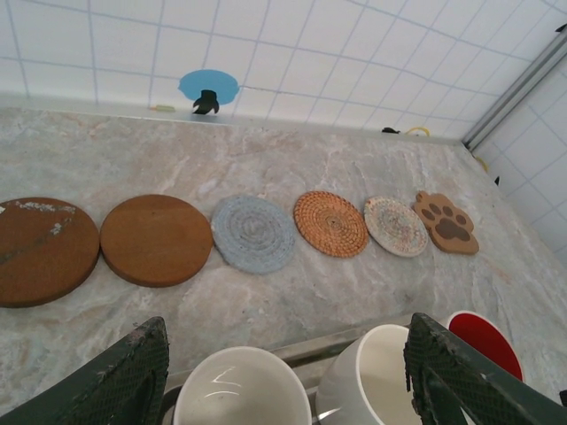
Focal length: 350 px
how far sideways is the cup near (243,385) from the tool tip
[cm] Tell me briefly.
3.2 cm left, more or less.
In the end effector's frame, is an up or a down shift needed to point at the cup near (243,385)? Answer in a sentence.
In the end effector's frame, the vertical direction toward the cup near (243,385) is down.
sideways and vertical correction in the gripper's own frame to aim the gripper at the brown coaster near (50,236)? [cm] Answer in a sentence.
The in-plane displacement from the gripper axis to the brown coaster near (50,236) amounts to 21.5 cm left and 9.0 cm down.
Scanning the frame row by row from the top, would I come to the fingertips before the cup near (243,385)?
Yes.
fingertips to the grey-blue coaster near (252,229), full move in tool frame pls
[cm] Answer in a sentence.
Go 3.7 cm left, 13.1 cm down and 28.4 cm forward.
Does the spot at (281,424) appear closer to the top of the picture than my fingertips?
No.
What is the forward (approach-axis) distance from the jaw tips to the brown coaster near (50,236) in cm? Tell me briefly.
Roughly 19.9 cm.
